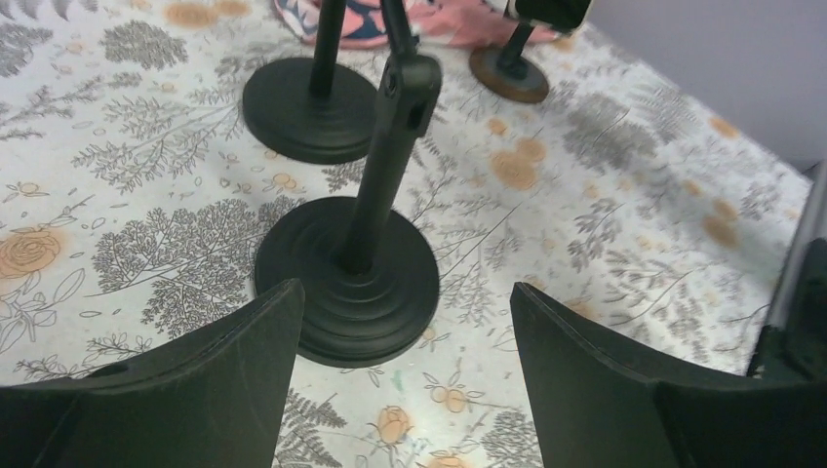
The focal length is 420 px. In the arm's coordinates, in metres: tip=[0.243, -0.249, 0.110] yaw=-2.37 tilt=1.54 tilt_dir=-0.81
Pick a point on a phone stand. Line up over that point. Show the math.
Phone stand: at (308, 97)
Where the gripper would land: (358, 385)
Error right in the picture ≈ -0.061 m
Error up in the picture ≈ 0.203 m
Picture right, in the arm's axes = (cos(yaw), sin(yaw)) = (cos(-2.37), sin(-2.37)) = (-0.717, -0.697)
Picture up, in the arm's axes = (-sin(yaw), cos(yaw)) = (0.697, -0.717)
Move = error right * picture right + error up * picture up = -0.061 * (-0.717, -0.697) + 0.203 * (0.697, -0.717) = (0.185, -0.103) m
Goal = tip + move = (0.243, -0.249) + (0.185, -0.103) = (0.428, -0.352) m
Length of the move = sqrt(0.185^2 + (-0.103)^2) = 0.212 m
Lined up already (within 0.02 m)? 0.212 >= 0.02, so no
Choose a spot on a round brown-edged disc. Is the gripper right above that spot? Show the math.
Round brown-edged disc: at (527, 90)
Where the gripper would land: (358, 385)
Error right in the picture ≈ 0.147 m
Error up in the picture ≈ 0.315 m
Picture right, in the arm's axes = (cos(yaw), sin(yaw)) = (cos(-2.37), sin(-2.37)) = (-0.717, -0.697)
Picture up, in the arm's axes = (-sin(yaw), cos(yaw)) = (0.697, -0.717)
Move = error right * picture right + error up * picture up = 0.147 * (-0.717, -0.697) + 0.315 * (0.697, -0.717) = (0.114, -0.328) m
Goal = tip + move = (0.243, -0.249) + (0.114, -0.328) = (0.357, -0.577) m
Length of the move = sqrt(0.114^2 + (-0.328)^2) = 0.347 m
Lined up (within 0.02 m)? 0.347 >= 0.02, so no
